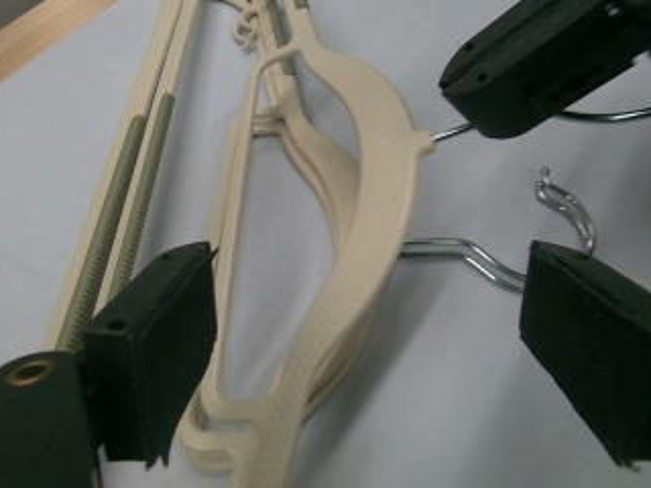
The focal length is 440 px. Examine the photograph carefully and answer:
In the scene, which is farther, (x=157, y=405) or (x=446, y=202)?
(x=446, y=202)

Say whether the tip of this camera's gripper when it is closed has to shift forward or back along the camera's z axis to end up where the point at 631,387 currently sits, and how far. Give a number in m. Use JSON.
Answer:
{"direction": "back", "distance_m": 0.047}

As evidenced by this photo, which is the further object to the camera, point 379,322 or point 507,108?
point 379,322

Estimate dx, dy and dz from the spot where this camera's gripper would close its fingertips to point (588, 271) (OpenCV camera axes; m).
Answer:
(0.038, -0.002, -0.034)

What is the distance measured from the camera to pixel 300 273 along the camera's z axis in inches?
7.00

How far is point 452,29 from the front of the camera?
0.797ft

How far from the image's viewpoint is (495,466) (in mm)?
137

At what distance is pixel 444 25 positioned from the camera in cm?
24.5

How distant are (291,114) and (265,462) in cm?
15.3

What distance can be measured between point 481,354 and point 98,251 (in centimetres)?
16.0

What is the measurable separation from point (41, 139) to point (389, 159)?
0.201 m

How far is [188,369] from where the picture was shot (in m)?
0.083

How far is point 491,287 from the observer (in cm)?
16.6

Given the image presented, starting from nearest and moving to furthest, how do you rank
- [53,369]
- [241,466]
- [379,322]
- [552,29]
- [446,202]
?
1. [53,369]
2. [552,29]
3. [241,466]
4. [379,322]
5. [446,202]

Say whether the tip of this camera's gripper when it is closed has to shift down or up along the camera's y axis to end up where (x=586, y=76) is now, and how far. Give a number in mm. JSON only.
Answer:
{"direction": "up", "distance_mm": 47}

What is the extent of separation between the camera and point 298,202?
0.196m

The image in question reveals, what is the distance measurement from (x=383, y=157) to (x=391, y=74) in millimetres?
114

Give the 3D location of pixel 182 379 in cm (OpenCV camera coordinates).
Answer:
(-2.6, 2.5, 8.0)

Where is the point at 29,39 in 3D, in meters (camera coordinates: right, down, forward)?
(-0.216, -0.149, 0.318)

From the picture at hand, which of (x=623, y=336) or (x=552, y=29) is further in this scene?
(x=552, y=29)

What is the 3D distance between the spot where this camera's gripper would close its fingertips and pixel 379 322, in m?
0.057

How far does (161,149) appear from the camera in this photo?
0.221 metres

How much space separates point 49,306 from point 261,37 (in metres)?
0.177

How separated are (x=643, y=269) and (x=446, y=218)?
0.243 feet

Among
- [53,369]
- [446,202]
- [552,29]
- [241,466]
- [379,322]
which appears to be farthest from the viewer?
[446,202]

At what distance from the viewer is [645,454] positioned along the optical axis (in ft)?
0.218

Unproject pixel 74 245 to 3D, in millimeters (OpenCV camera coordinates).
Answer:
(-113, 0, 198)
